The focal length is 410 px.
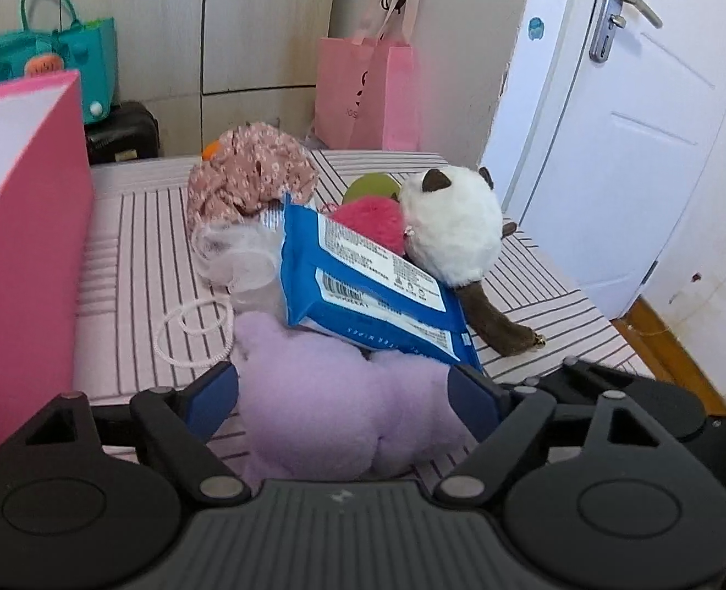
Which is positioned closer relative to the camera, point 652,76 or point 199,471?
point 199,471

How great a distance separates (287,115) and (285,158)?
3.018ft

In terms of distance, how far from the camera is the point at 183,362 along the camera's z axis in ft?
0.654

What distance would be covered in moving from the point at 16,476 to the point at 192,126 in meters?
1.096

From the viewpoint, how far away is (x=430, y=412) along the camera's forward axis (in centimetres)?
17.0

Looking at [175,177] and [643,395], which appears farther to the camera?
[175,177]

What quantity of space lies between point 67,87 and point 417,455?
29.1 centimetres

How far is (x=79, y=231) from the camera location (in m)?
0.225

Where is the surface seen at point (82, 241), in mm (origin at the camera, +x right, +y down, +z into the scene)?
(-192, -35, 232)

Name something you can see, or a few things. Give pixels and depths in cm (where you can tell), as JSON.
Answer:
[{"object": "pink pompom", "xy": [372, 222], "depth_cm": 25.5}, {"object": "open pink box", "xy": [4, 262], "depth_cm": 10.3}, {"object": "pink paper bag", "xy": [366, 92], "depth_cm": 73.5}, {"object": "purple plush toy", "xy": [334, 405], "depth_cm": 14.5}, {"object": "blue wipes pack", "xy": [366, 284], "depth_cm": 20.9}, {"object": "white hair tie", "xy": [196, 333]}]

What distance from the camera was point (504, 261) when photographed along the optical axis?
1.075 feet

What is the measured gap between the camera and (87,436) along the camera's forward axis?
0.066m

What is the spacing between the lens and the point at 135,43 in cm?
71.7

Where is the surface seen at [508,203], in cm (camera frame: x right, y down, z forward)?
(26.9, -16.4, 71.0)

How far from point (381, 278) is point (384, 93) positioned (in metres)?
0.576

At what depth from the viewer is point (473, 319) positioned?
0.260 m

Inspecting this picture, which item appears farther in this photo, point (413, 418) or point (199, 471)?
point (413, 418)

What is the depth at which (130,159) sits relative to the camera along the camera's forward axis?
72.7 centimetres
